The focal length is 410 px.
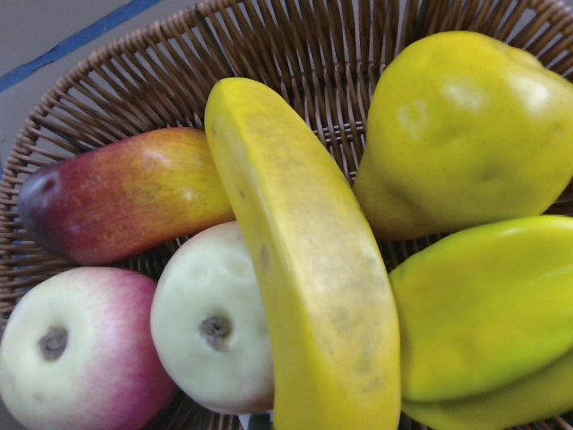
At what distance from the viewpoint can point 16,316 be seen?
7.06 inches

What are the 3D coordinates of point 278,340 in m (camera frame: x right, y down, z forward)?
(-0.003, 0.037, 0.120)

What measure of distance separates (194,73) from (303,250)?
0.14 m

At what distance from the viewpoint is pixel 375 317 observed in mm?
118

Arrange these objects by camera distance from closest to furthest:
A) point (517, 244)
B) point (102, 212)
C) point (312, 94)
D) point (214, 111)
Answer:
point (517, 244)
point (214, 111)
point (102, 212)
point (312, 94)

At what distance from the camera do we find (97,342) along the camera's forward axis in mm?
165

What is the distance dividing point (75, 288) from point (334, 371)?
12.5 centimetres

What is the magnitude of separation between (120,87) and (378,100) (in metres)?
0.14

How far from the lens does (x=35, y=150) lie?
22.4 cm

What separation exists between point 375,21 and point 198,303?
5.72 inches

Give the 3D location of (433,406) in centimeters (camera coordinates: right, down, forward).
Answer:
(4.9, 6.5, 13.9)

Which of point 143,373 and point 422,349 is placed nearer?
point 422,349

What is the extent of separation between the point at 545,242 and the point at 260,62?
0.498 ft

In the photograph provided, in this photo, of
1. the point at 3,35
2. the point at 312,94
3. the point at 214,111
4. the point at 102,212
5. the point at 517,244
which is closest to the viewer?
the point at 517,244

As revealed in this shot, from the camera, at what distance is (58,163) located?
0.20 metres

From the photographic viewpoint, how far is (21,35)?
27.3cm

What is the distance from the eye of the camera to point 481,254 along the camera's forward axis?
131 mm

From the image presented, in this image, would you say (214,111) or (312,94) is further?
(312,94)

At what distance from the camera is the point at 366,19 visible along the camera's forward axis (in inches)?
7.46

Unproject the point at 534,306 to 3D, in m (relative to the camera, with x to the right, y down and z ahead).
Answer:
(0.073, 0.028, 0.123)

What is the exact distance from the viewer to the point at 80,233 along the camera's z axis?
0.19 m

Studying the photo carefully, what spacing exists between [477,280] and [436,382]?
0.04 metres

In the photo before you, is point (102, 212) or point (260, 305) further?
point (102, 212)
